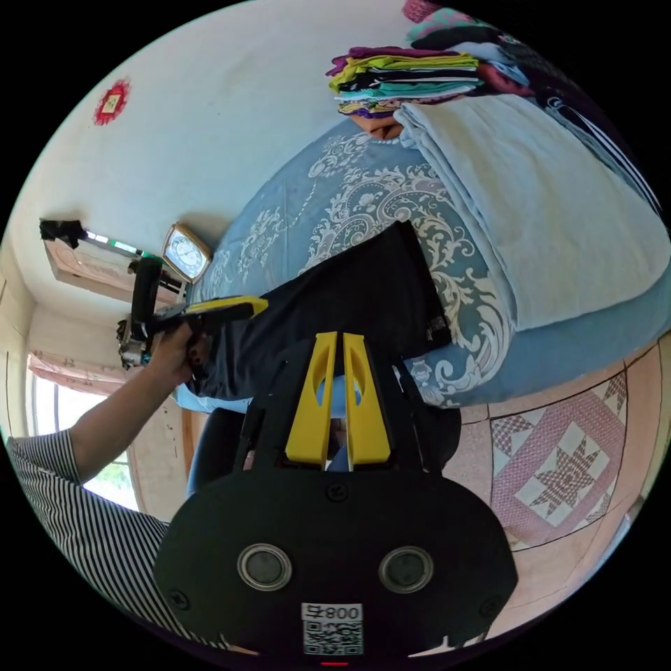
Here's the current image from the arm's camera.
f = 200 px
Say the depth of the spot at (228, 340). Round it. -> The camera is 67 centimetres from the spot at (228, 340).
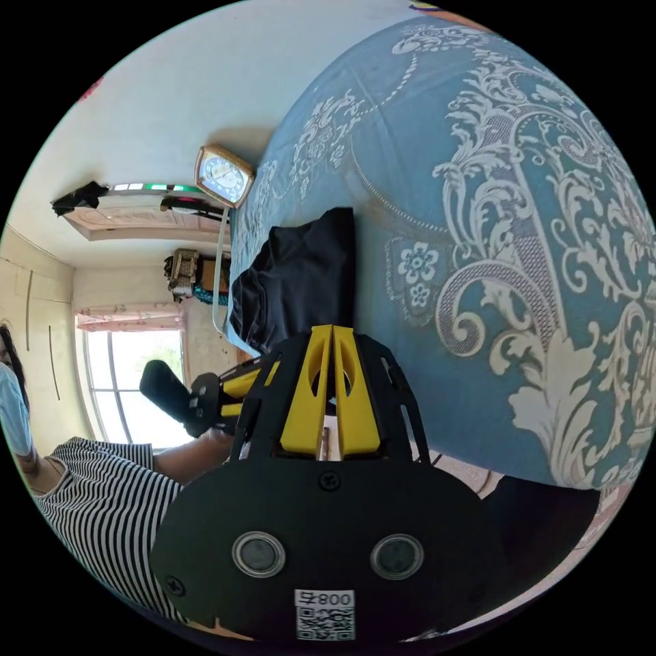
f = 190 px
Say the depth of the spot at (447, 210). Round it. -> The camera is 16 centimetres from the spot at (447, 210).
